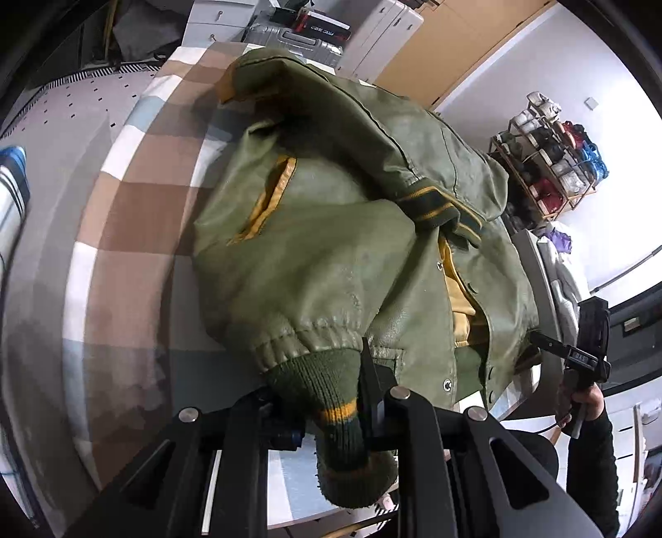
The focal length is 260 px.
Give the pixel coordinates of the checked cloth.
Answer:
[137,199]

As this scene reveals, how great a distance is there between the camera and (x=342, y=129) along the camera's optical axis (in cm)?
17.1

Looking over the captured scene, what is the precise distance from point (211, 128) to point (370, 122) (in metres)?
0.125

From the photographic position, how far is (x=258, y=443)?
0.058 m

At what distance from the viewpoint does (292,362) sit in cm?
8.4

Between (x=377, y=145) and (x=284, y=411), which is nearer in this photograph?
(x=284, y=411)

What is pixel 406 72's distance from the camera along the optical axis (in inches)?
53.11

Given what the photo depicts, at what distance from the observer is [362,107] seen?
0.547 feet

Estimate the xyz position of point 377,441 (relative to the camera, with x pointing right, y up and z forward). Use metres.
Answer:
(0.014, -0.050, 0.068)

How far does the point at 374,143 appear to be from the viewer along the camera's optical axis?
167 millimetres

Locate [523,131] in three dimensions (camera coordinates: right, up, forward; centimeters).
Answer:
(107.9, 85.4, 94.8)

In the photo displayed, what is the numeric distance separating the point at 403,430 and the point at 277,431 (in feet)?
0.128

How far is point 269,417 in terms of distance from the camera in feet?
0.246

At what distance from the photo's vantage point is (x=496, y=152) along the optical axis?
1222 mm

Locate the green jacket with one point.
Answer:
(331,232)

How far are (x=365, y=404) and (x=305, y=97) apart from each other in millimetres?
211

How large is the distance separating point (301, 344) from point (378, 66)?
1463 mm

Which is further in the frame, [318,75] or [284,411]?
[318,75]

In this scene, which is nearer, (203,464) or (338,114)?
(203,464)
